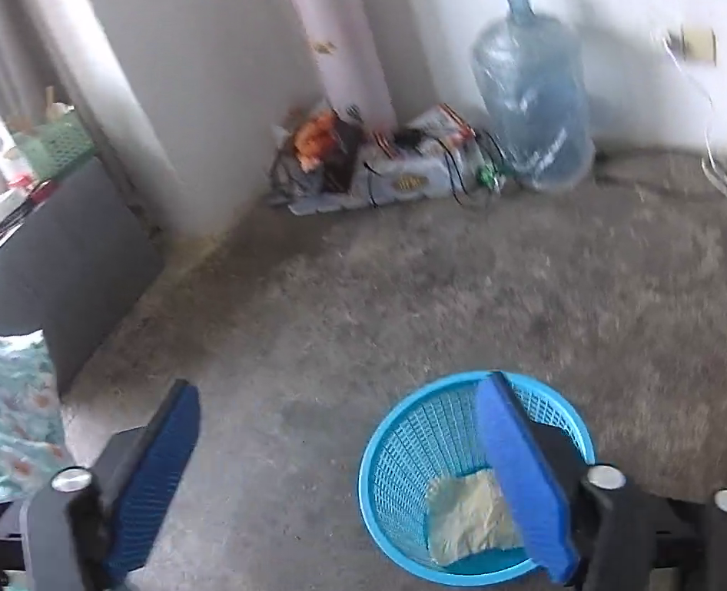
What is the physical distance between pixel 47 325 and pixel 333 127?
893mm

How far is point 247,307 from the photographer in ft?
3.597

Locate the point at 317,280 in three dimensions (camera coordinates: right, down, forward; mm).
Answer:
(-107, -35, 1093)

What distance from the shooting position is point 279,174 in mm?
1182

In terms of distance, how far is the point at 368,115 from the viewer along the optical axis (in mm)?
1236

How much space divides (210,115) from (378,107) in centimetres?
47.7

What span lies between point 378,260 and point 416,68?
0.622 meters

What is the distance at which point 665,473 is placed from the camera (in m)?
0.561

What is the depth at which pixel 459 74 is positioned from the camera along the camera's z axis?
4.010 ft

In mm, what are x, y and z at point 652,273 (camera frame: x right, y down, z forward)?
(577, -35, 815)

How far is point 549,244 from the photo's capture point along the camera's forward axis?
0.957 metres

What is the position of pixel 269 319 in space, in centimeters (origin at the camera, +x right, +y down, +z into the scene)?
(-21.0, 5.4, 104.4)

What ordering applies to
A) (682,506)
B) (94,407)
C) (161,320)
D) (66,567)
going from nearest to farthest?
(66,567)
(682,506)
(94,407)
(161,320)

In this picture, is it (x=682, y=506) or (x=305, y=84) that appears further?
(x=305, y=84)

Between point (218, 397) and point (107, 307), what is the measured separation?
50.3 cm

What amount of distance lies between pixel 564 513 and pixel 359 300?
929mm

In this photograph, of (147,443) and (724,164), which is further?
(724,164)

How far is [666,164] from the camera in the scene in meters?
1.020

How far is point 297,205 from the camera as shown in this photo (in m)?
1.253

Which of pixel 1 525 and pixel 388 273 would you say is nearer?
pixel 1 525

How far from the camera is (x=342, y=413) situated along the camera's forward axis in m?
0.819

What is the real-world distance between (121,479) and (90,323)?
49.00 inches

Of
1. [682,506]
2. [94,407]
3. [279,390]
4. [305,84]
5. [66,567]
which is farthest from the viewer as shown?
[305,84]
